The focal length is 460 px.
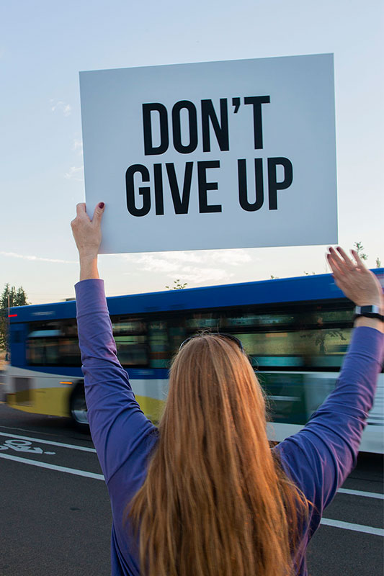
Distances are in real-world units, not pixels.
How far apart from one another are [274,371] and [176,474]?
6.54m

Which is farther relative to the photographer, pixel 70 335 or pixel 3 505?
pixel 70 335

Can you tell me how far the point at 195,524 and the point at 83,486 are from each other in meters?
5.92

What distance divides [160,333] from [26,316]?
12.0ft

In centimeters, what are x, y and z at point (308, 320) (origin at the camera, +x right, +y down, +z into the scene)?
(175, 49, 692)

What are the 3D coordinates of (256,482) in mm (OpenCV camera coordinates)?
(131, 393, 928)

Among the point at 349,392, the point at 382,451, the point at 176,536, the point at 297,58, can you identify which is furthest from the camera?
the point at 382,451

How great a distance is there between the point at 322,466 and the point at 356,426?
14 cm

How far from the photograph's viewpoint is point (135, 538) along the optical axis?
966 millimetres

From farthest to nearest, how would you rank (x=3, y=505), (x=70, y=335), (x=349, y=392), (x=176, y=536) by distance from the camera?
(x=70, y=335), (x=3, y=505), (x=349, y=392), (x=176, y=536)

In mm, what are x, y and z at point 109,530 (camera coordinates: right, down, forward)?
(-850, 2509, 4766)

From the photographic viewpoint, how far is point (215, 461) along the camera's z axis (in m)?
0.92

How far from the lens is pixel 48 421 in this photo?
11414 mm

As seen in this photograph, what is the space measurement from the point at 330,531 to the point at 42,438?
636cm

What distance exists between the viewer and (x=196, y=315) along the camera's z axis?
795 cm

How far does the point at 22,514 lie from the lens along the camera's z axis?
513cm

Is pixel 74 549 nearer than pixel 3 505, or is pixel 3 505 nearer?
pixel 74 549

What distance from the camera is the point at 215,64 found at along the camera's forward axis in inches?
57.0

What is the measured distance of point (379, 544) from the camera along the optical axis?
4363 millimetres

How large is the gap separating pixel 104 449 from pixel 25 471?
6.70 meters

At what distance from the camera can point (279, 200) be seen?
1442mm

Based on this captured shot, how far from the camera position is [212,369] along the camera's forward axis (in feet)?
3.25
